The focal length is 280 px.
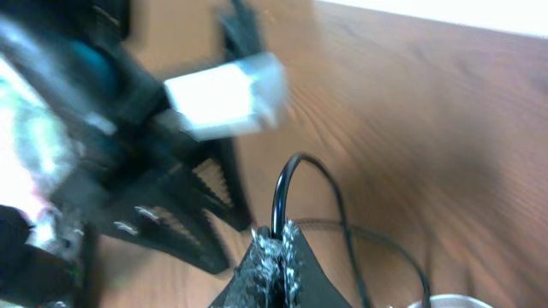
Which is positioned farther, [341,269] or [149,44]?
[149,44]

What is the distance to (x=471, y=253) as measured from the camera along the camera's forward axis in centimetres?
24.5

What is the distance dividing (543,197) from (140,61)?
0.857m

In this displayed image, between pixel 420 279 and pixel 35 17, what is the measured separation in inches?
12.84

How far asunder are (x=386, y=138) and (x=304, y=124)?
0.130 meters

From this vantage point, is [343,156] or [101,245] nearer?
[343,156]

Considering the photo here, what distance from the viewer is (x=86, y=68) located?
0.140m

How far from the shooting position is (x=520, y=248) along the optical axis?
0.769 ft

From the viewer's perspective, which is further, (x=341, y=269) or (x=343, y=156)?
(x=343, y=156)

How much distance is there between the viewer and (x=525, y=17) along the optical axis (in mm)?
402

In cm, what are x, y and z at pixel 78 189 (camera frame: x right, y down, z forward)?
(-8.8, 1.7, 12.6)

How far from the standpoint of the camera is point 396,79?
1.437ft

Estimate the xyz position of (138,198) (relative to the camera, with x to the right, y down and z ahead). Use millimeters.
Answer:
(-64, 22, 133)

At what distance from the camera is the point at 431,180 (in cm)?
30.4

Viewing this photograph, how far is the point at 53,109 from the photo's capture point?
13.8 centimetres

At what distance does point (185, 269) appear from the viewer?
344 mm

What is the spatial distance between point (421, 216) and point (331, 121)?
7.68 inches
